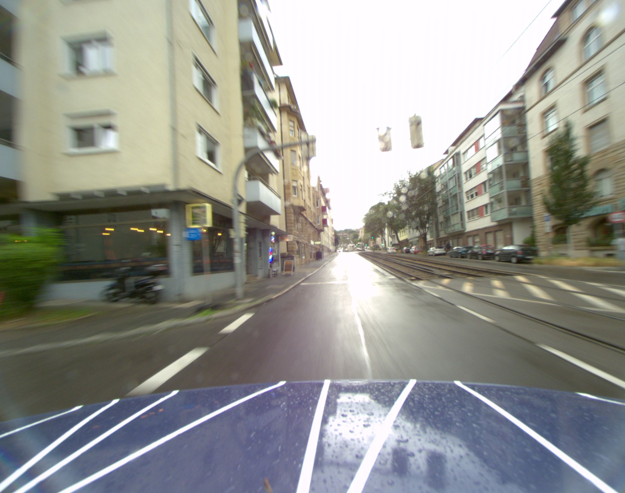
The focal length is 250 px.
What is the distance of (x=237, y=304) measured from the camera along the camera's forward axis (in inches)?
344

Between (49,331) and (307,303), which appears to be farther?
(307,303)

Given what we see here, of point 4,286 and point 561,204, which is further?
point 561,204

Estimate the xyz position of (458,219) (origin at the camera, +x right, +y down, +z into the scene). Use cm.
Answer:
(2231, -402, 3721)

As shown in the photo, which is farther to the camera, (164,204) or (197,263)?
(197,263)

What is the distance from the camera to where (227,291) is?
11.6 metres

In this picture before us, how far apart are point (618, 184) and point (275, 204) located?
21.8 meters

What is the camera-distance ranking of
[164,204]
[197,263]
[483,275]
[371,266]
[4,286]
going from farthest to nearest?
[371,266] → [483,275] → [197,263] → [164,204] → [4,286]

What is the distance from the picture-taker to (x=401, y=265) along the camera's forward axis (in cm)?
2660

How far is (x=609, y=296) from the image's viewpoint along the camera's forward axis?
680 cm

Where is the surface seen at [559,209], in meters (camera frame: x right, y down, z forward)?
(15.28, -2.28, 14.74)

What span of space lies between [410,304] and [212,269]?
791cm

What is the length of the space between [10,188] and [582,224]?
1229 inches

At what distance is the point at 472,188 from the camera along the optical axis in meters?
33.8

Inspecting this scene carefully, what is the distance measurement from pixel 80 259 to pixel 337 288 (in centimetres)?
1025

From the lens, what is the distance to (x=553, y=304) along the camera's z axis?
649cm

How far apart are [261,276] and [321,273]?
5.28 m

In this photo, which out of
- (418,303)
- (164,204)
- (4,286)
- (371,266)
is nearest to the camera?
(4,286)

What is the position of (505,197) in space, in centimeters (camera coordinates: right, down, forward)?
(2206, -563, 2765)

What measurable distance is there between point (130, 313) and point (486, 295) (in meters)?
11.3

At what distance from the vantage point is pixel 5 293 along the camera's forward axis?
586 cm

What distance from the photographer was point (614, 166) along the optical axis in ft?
50.0

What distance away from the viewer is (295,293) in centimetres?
1149
